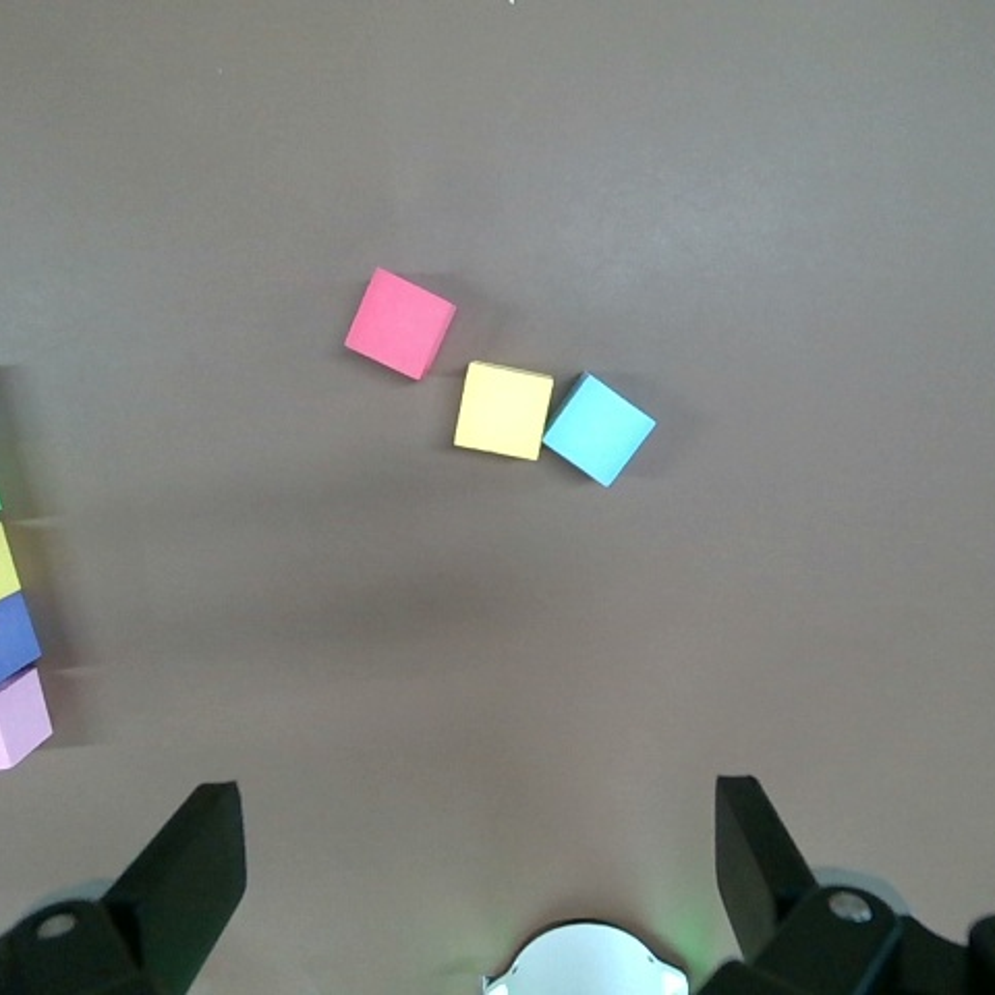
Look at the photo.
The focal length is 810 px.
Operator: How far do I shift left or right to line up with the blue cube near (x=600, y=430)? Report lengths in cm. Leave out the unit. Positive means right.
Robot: 6.3
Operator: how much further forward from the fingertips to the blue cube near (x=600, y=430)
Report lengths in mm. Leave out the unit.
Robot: 429
